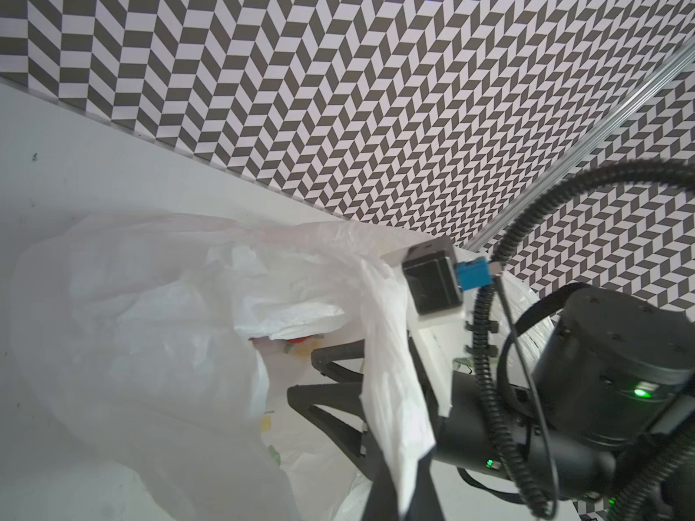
- i need the depth for the surface at (422, 139)
[A] 0.617 m [B] 0.284 m
- A
- Which lies at the greater depth: the surface at (654, 370) or the surface at (411, 21)?
[A] the surface at (654, 370) [B] the surface at (411, 21)
- B
- Please tell me whether the surface at (481, 191) or the surface at (504, 454) is farther from the camera.
[A] the surface at (504, 454) [B] the surface at (481, 191)
- B
